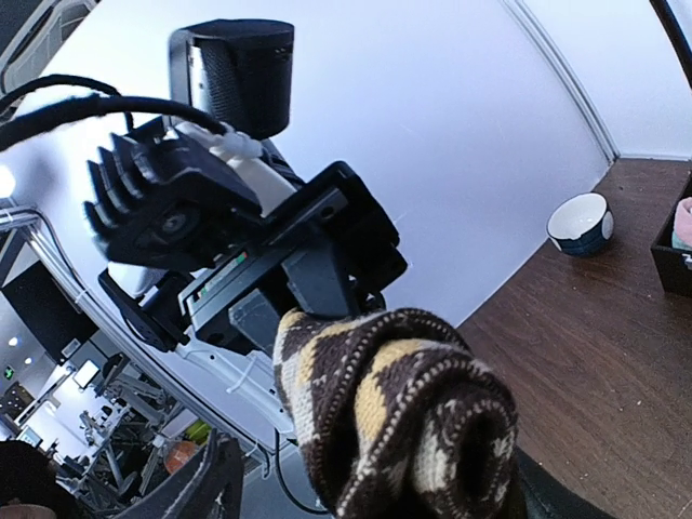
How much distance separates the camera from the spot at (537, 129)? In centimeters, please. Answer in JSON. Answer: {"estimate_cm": 63.4}
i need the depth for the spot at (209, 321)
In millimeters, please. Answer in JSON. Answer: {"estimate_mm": 140}
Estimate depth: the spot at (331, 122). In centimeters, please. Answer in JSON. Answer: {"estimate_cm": 59.2}
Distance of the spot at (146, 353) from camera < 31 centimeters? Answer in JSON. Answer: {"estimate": false}
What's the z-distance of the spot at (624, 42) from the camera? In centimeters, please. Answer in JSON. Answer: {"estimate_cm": 41.9}
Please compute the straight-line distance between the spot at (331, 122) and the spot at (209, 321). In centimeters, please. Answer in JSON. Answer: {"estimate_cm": 51.8}
